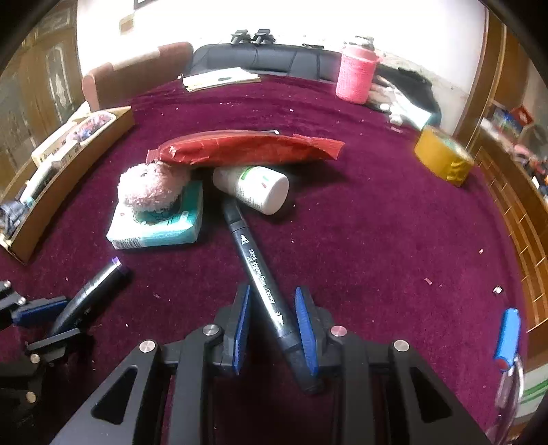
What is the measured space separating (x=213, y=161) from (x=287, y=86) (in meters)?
0.43

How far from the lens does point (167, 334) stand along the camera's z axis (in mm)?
108

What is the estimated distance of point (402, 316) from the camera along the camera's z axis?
0.398 ft

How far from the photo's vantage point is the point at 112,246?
0.14m

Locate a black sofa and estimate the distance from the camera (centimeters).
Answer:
(260,58), 102.9 centimeters

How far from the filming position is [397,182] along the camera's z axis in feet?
0.70

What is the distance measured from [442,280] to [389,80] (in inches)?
18.44

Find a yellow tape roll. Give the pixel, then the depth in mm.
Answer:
(442, 156), 221 mm

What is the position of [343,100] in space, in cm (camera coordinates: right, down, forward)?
(16.5, -30.8, 38.8)

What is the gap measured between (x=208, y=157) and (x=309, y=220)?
0.09m

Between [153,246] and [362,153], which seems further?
[362,153]

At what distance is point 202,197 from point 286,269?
8.6 cm

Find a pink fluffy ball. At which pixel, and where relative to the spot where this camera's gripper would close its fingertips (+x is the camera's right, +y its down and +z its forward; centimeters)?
(151, 187), offset (-8.2, -6.9, -0.6)

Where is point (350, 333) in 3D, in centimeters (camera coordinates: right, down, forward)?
(3.4, 4.2, 7.8)

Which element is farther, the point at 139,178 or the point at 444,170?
the point at 444,170

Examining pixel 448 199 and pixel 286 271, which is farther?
pixel 448 199

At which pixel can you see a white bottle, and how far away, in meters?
(253, 187), 0.146 meters

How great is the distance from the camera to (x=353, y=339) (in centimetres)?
7.4

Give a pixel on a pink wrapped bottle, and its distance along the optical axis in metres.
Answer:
(356,75), 0.334 metres

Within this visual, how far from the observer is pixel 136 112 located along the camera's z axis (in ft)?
1.06

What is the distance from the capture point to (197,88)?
1.311ft

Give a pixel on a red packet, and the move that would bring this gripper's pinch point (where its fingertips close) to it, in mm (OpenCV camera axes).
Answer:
[247,149], offset (-18, -99, 14)

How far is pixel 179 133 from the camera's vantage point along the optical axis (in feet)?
0.83
